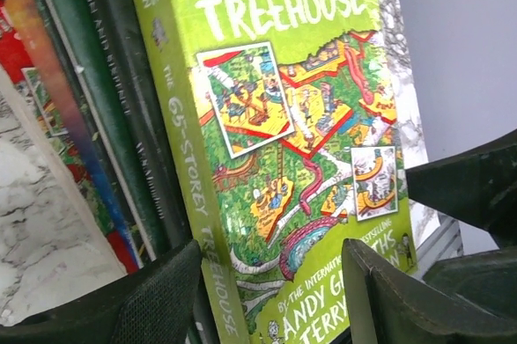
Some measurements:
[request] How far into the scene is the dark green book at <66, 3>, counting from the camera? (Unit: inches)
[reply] 5.4in
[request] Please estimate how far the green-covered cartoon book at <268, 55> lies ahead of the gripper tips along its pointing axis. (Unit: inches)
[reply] 2.5in
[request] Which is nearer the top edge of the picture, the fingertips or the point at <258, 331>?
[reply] The fingertips
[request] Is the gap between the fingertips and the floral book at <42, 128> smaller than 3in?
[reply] No
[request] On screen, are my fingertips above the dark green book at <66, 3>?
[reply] No
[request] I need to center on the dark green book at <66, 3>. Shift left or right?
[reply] Left
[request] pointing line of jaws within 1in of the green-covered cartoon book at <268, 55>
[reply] No
